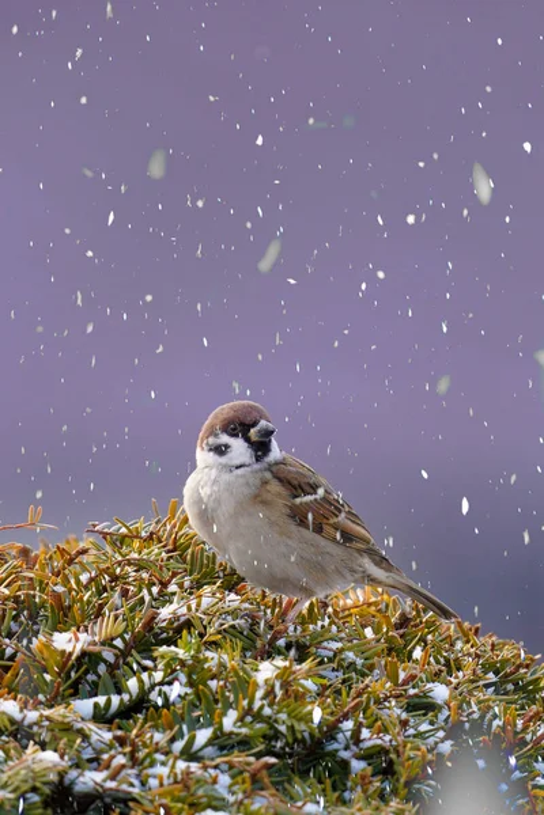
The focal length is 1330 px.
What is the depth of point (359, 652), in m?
0.386
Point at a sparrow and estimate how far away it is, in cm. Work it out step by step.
Pixel: (282, 515)
Opposite edges: (197, 444), (456, 618)
Apparent size = √((456 - 197)² + (618 - 444)²) = 312 px
Actual size ≈ 12.6 cm
Distance from the camera = focal length × actual size / apparent size = 1330 × 12.6 / 312 = 53.7 cm
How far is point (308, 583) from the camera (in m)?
0.504
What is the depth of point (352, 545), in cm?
54.9
